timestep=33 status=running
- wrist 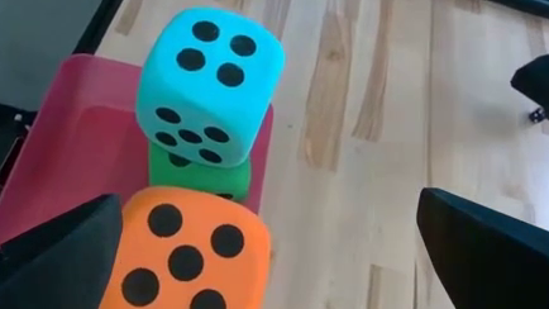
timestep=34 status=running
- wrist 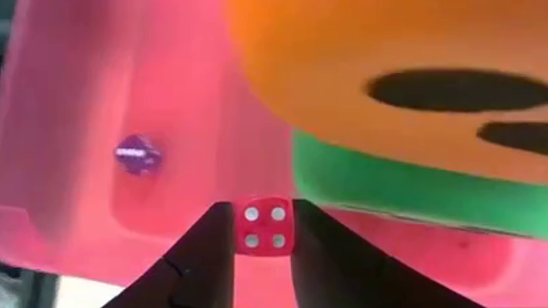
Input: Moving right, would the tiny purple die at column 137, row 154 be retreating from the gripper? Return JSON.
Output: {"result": false}
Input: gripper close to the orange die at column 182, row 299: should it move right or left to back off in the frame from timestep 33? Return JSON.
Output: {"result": "right"}
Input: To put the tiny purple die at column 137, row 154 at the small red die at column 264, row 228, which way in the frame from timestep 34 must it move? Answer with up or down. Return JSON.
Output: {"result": "down"}
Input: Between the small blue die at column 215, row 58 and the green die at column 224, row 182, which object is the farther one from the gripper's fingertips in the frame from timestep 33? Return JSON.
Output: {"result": "green die"}
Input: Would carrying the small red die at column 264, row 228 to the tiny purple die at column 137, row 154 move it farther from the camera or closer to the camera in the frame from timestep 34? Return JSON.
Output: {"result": "farther"}
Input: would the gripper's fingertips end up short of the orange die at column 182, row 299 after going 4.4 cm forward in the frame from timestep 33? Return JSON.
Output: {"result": true}
